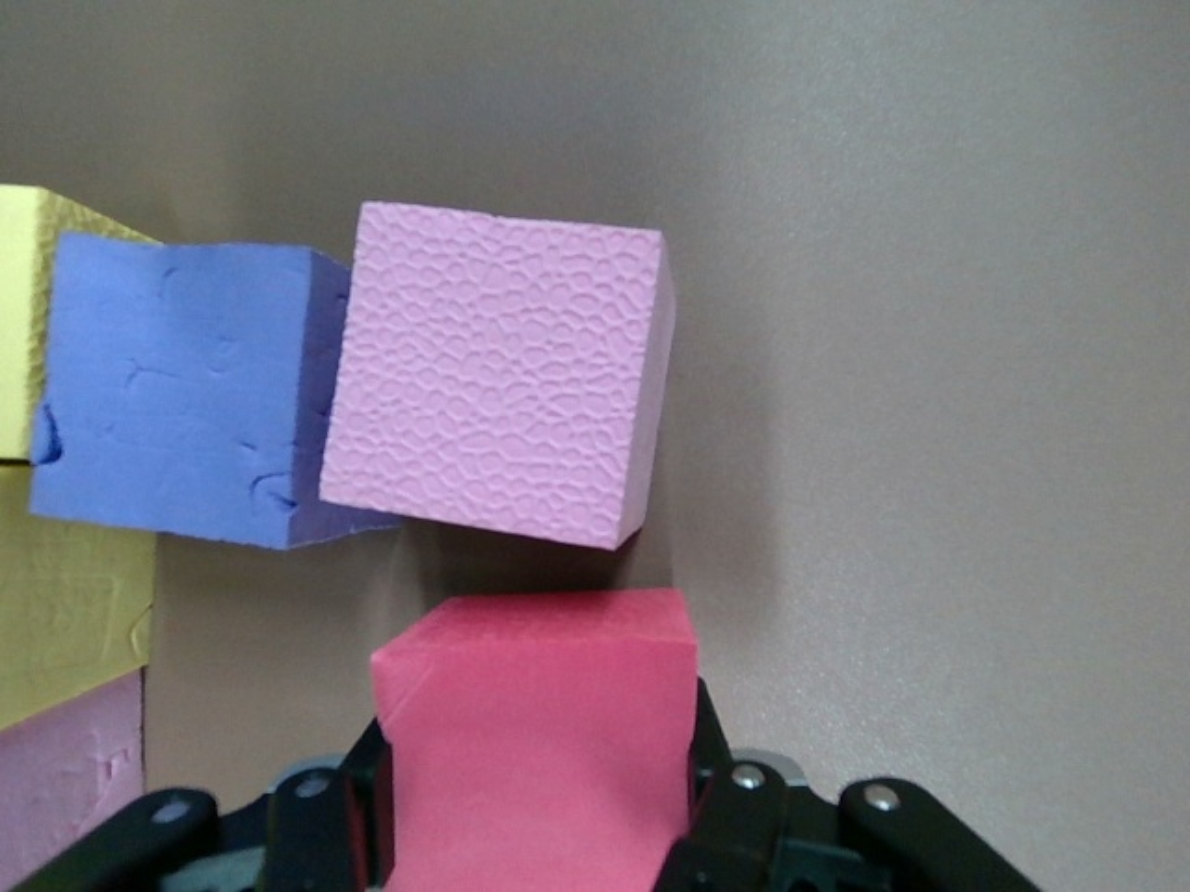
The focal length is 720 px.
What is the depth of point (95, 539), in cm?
18.5
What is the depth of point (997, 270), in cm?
18.1
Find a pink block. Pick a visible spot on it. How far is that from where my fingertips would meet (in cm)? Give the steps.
Where the fingertips would meet: pixel (552, 710), depth ≈ 16.4 cm
Pink block: pixel (493, 372), depth ≈ 13.5 cm
Forward = object depth − fingertip depth = 13.5 − 16.4 = -2.9 cm
Right of the fingertips ≈ -0.9 cm
Down from the fingertips ≈ -7.4 cm
Total distance = √(forward² + right² + down²) = √((-2.9)² + (-0.9)² + (-7.4)²) = 8.0 cm
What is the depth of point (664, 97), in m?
0.193
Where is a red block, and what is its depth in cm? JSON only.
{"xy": [536, 746], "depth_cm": 12.3}
